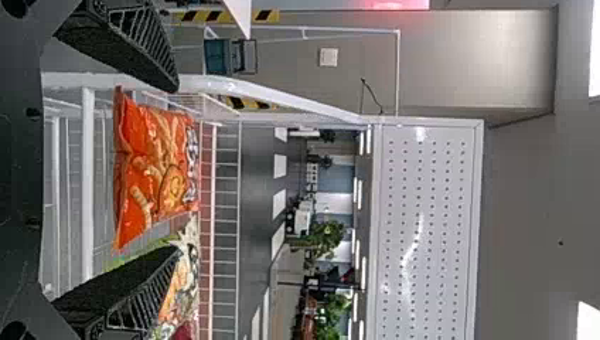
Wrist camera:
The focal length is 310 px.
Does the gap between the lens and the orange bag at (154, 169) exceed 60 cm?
no
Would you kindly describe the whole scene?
The view appears turned on its side and shows a white wire rack holding brightly coloured snack-style packages, with dark ribbed gripper fingers at the left edge. A white perforated panel stands beside the rack, and green plants can be seen in the room beyond. Black and yellow striped markings and a grey wall are also visible.
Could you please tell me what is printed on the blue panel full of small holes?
The panel with holes is white, not blue.
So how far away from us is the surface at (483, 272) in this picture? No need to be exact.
285 cm
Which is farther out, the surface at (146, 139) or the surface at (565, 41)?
the surface at (565, 41)
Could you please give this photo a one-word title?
Shelving
